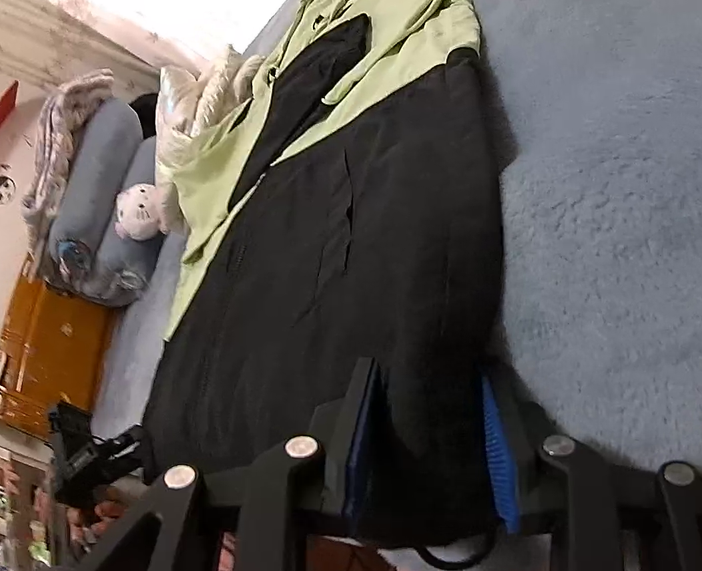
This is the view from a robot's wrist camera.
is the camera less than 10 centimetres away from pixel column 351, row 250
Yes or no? No
